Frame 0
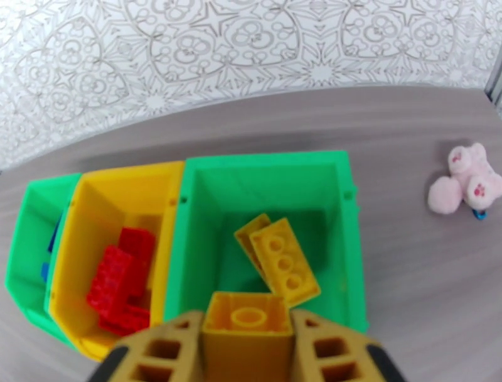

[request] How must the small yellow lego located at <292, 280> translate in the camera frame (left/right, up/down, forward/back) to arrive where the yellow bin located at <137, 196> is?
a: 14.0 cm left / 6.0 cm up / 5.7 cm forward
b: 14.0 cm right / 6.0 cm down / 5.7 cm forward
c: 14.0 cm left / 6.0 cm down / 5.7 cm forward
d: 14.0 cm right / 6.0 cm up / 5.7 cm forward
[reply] a
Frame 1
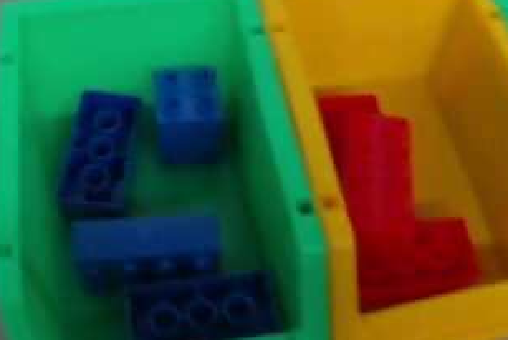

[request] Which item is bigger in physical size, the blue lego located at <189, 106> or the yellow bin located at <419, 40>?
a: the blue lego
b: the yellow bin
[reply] b
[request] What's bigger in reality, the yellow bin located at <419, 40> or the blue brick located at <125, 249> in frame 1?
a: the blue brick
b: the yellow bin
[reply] b
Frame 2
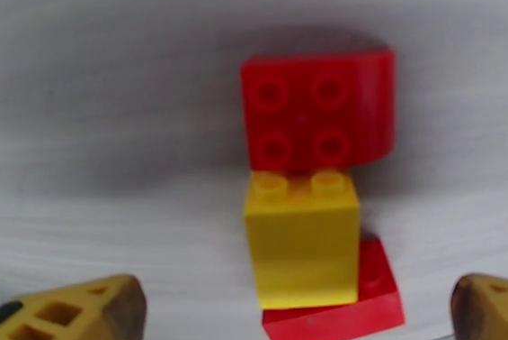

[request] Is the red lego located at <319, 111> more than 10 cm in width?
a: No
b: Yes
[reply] a
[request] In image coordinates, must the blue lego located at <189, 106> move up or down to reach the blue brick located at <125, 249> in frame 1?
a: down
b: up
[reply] a
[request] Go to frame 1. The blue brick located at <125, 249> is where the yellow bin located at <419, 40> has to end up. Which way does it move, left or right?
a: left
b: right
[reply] a
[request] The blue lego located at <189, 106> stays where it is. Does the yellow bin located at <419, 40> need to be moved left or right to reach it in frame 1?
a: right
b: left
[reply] b
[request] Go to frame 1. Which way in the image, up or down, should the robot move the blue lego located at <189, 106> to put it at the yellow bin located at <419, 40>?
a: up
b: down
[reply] a
